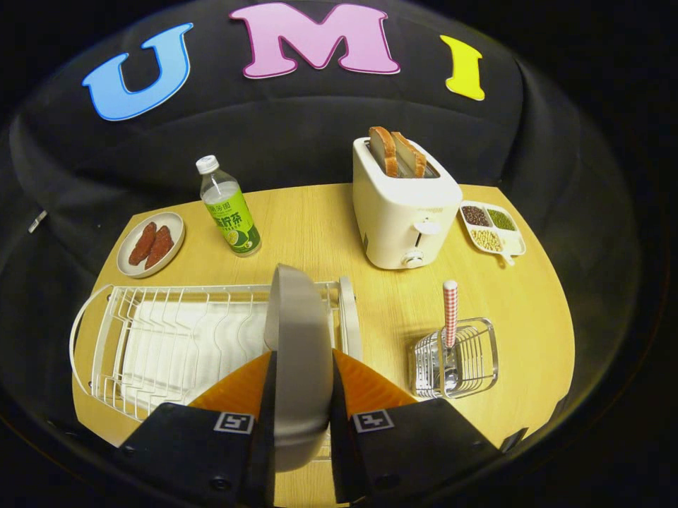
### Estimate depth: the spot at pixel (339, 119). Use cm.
around 44.0 centimetres

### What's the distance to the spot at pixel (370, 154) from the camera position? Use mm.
around 317 millimetres

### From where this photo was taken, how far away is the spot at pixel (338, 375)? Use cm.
around 10.3 centimetres

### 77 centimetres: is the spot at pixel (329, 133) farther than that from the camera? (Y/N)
N

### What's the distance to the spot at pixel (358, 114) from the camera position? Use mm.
around 436 millimetres

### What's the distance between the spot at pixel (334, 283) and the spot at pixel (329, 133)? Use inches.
around 16.3 inches

